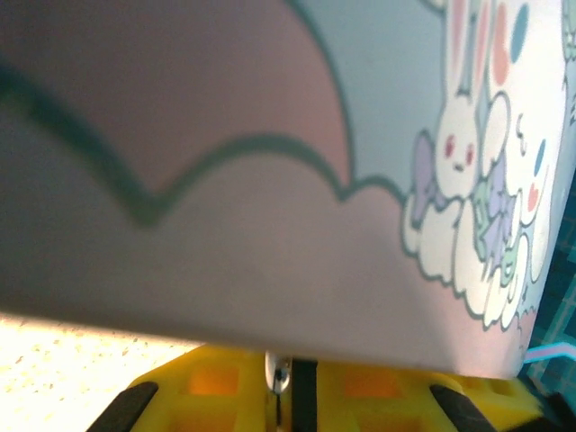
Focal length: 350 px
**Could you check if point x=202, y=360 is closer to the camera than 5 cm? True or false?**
false

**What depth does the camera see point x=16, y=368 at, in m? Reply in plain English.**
Relative to the camera, point x=16, y=368 sits at a depth of 0.110 m.

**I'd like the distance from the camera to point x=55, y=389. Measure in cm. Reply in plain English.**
Along the camera's viewing axis, point x=55, y=389 is 12.4 cm out.

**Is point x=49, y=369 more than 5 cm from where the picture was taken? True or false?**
true

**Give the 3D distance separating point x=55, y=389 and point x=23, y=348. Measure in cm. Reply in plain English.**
A straight line from point x=55, y=389 to point x=23, y=348 would be 2.5 cm long.

